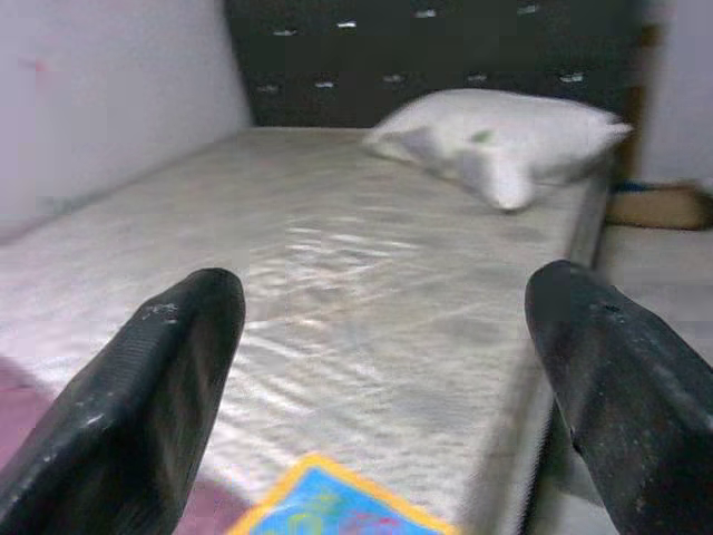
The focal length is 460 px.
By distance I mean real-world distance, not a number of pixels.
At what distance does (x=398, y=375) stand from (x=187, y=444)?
51.6 cm

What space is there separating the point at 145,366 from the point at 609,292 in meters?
0.074

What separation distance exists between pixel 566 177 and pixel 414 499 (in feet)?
2.513

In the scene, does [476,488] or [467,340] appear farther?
[467,340]

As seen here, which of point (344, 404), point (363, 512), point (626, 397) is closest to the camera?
point (626, 397)

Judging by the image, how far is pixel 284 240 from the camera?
2.978 feet

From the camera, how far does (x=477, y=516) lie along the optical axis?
0.431 metres

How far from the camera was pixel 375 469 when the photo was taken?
0.467 m

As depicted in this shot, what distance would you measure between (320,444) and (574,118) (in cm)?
82.9

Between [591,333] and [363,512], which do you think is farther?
[363,512]

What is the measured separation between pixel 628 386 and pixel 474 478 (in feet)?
1.431

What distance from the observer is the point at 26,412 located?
579mm

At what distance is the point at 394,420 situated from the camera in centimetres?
51.6

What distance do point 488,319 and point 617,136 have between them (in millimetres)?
583

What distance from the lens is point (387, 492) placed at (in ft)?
1.451

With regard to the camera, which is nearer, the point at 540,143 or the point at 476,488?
the point at 476,488

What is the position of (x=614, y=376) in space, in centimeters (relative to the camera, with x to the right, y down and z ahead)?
(3.9, 1.7, 7.0)

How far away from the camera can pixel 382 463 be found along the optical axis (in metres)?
0.473

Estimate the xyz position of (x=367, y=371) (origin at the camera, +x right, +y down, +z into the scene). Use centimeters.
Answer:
(0.9, 13.5, 58.4)

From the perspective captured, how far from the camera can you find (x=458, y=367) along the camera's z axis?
57.2 cm

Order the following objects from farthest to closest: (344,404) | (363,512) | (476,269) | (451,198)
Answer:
1. (451,198)
2. (476,269)
3. (344,404)
4. (363,512)

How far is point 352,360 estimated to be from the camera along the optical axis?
1.984 ft

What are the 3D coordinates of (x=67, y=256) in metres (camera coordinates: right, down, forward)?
(-0.629, -0.020, 0.971)
